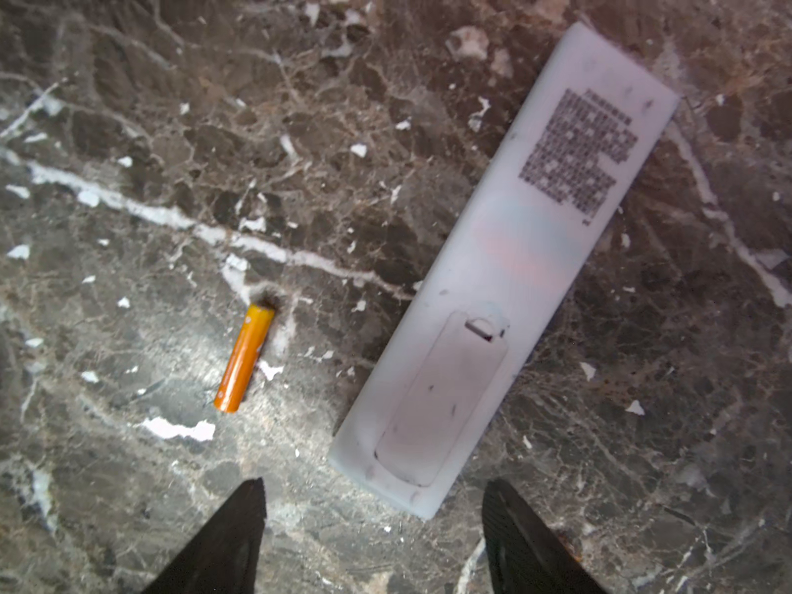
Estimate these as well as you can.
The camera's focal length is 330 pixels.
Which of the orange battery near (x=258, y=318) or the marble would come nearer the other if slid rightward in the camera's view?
the marble

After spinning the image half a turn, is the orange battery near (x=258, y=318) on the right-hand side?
yes

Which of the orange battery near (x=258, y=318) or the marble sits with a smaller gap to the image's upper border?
the marble

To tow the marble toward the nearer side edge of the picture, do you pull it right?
no

